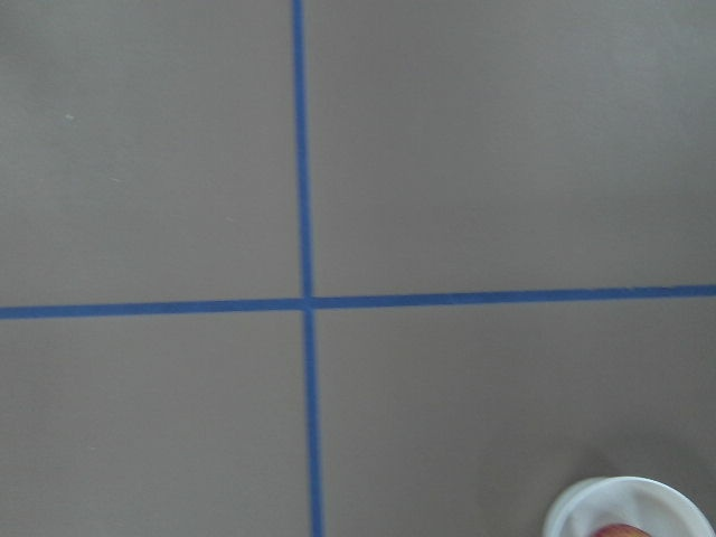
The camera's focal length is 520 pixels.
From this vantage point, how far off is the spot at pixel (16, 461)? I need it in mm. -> Roughly 378 mm from the viewpoint.
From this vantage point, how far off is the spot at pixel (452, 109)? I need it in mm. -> Roughly 423 mm from the viewpoint.
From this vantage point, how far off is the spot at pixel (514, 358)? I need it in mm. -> Roughly 396 mm from the viewpoint.
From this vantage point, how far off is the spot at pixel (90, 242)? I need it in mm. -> Roughly 402 mm from the viewpoint.
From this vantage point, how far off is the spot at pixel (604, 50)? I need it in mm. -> Roughly 433 mm from the viewpoint.
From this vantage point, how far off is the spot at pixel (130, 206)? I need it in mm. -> Roughly 407 mm from the viewpoint.
